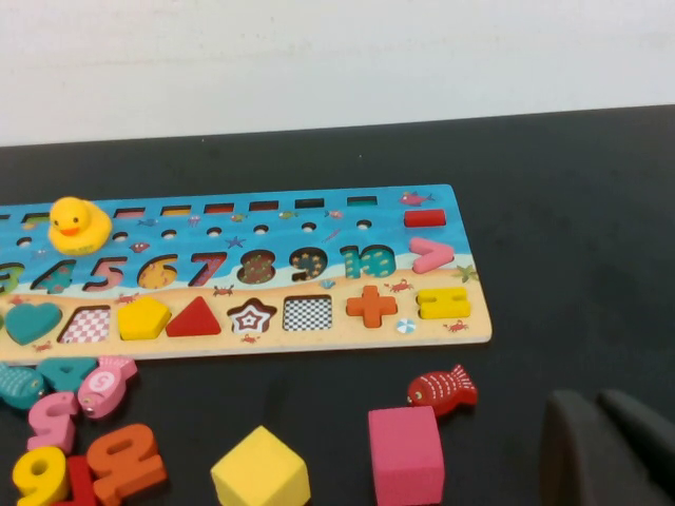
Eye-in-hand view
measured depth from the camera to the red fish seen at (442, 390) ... 38.9 centimeters.
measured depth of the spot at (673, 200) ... 55.4 centimeters.
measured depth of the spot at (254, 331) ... 44.9 centimeters.
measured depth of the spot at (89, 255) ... 51.4 centimeters.
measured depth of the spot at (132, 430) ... 37.3 centimeters.
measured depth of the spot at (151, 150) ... 64.8 centimeters.
